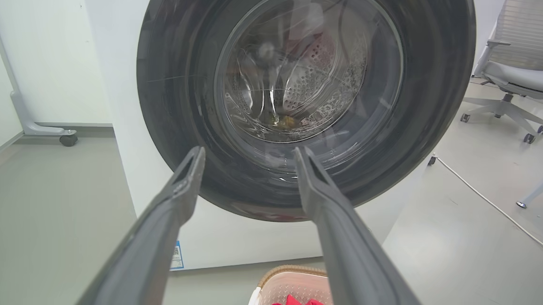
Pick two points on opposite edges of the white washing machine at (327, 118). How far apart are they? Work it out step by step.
Real size ≈ 53.3 cm
Endpoints: (112, 118), (452, 118)
Apparent size = 452 − 112 = 340 px
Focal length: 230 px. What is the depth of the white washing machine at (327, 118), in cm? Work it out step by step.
Distance = focal length × real size / apparent size = 230 × 53.3 / 340 = 36.1 cm
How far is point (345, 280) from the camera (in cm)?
5.8
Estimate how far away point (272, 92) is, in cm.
40.0
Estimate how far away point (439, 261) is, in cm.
70.1
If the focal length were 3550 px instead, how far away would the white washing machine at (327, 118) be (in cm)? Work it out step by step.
Distance = focal length × real size / apparent size = 3550 × 53.3 / 340 = 556.5 cm
